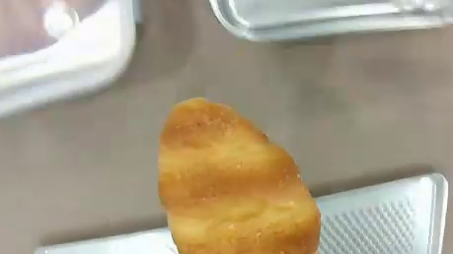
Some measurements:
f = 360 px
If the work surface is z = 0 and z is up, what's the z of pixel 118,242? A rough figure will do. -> 0 mm
